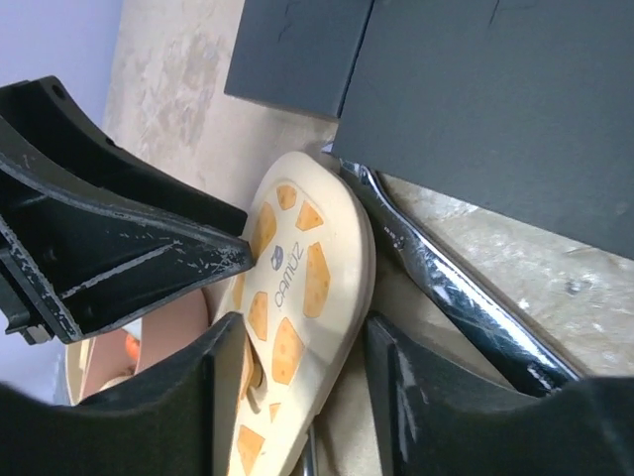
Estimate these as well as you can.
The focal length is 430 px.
**Question:** Tell me: pixel column 231, row 69 or pixel column 160, row 100, which is nearer the camera?
A) pixel column 160, row 100 B) pixel column 231, row 69
**Answer:** B)

**Question:** Do you think pixel column 615, row 288 or pixel column 93, row 48 is closer to the camera?
A) pixel column 615, row 288 B) pixel column 93, row 48
**Answer:** A)

**Question:** If I'm looking through this camera, how far away is pixel column 381, row 416?
A) 5.7 cm B) 10.4 cm
**Answer:** B)

